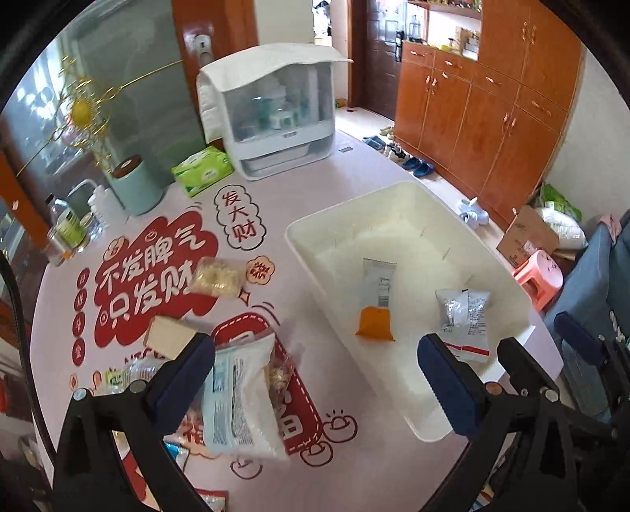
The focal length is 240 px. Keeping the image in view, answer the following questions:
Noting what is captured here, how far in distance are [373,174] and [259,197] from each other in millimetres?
254

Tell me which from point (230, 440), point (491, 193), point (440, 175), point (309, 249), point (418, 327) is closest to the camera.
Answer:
point (230, 440)

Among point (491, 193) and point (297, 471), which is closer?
point (297, 471)

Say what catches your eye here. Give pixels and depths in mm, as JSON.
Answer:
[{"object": "table", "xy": [354, 166], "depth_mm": 528}]

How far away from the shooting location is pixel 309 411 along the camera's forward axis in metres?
0.253

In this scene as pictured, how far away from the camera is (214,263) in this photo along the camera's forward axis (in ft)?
1.143

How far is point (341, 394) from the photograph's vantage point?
0.862 feet

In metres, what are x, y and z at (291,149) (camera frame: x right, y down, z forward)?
(-0.047, -0.257, 0.487)

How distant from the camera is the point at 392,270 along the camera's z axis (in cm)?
34.6

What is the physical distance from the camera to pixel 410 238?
0.389 meters

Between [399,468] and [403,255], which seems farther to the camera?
[403,255]

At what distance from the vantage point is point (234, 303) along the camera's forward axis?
340 mm

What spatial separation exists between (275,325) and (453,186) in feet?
6.017

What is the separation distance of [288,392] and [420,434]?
0.535 feet

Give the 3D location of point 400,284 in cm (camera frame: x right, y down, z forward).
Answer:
(12.8, 2.6, 34.3)

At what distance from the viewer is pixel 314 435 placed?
235mm

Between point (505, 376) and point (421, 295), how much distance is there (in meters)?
0.192

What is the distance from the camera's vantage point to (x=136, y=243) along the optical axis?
1.395 ft
